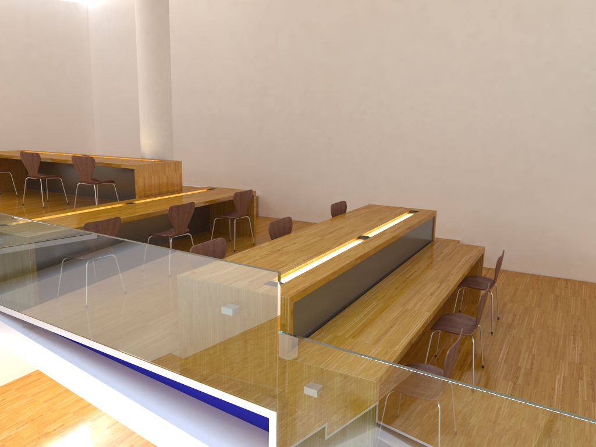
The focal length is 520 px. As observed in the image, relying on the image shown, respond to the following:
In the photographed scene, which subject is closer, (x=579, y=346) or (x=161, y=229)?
(x=579, y=346)

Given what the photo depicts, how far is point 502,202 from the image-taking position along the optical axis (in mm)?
6478

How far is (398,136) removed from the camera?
697 centimetres

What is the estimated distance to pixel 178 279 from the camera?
300 cm

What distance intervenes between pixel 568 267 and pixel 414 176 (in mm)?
2183

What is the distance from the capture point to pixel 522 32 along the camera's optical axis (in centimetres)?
606

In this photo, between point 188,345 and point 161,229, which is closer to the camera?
point 188,345

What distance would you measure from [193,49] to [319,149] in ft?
9.04

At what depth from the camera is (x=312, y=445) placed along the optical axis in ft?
8.68

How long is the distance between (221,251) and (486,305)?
3.04 metres

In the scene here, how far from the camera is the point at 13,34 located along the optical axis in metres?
8.18

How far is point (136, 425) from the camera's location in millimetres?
3353

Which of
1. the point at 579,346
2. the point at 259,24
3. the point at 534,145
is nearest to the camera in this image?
the point at 579,346

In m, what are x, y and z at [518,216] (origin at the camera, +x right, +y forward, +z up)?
(2.74, 6.42, 0.08)

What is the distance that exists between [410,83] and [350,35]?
3.57 ft

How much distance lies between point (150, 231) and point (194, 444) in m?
3.49

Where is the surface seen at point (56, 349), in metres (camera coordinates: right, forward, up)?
(-1.79, 3.83, -0.94)

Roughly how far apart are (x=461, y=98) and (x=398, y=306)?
393cm

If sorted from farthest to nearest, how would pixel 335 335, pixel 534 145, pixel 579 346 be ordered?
pixel 534 145, pixel 579 346, pixel 335 335

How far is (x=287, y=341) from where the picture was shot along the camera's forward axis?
2628 mm

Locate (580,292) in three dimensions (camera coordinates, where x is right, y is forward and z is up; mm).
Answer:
(3154, 5761, -770)

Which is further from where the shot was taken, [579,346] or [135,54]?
[135,54]

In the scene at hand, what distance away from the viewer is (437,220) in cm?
691
